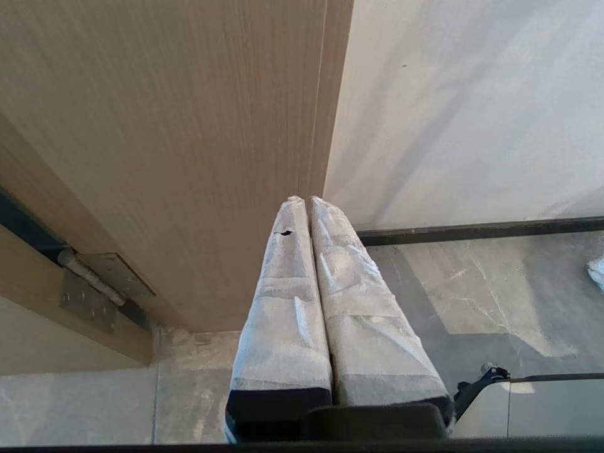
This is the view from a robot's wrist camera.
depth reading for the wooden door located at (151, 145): 0.272 m.
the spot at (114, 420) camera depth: 0.654 m.
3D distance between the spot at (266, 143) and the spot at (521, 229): 0.723 m.
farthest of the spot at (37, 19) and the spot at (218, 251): The spot at (218, 251).
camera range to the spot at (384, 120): 0.510 m.
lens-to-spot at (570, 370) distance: 0.721 m.
